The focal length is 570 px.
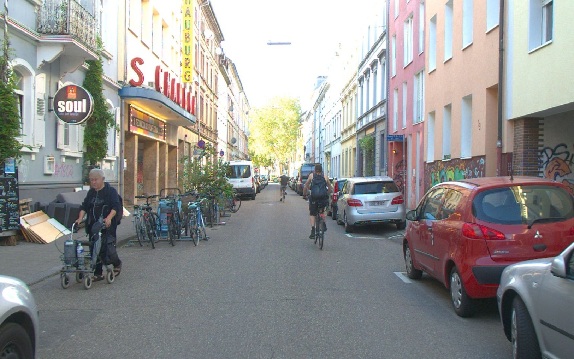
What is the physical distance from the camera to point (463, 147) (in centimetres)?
1785

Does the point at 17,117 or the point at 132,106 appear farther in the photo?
the point at 132,106

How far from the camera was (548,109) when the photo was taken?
40.6 feet

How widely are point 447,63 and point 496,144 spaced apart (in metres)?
5.01

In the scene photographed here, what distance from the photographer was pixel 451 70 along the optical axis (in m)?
19.2

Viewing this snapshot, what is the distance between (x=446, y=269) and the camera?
7192 millimetres

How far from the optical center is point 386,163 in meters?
30.4

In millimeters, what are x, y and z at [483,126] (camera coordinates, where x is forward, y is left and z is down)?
(16104, -5551, -1433)

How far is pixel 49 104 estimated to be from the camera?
14.7 meters

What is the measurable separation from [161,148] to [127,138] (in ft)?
20.7

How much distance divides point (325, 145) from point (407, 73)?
140 ft

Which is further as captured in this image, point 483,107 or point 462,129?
point 462,129

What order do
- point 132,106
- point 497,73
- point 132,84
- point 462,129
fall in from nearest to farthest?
point 497,73 < point 462,129 < point 132,84 < point 132,106

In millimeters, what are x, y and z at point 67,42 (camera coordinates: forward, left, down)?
(13765, 5303, -3153)

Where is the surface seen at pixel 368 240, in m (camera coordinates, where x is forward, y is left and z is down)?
(14.87, -2.11, 1.50)

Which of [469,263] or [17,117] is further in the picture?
[17,117]

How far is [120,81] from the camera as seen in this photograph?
69.2 ft

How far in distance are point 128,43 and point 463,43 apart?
12.2 m

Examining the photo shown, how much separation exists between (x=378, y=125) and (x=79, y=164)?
812 inches

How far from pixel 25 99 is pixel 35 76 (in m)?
0.58

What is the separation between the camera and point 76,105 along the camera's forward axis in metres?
14.7

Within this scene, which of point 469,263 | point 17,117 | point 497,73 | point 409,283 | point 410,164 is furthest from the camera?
point 410,164

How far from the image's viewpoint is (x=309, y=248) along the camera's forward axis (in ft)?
40.8
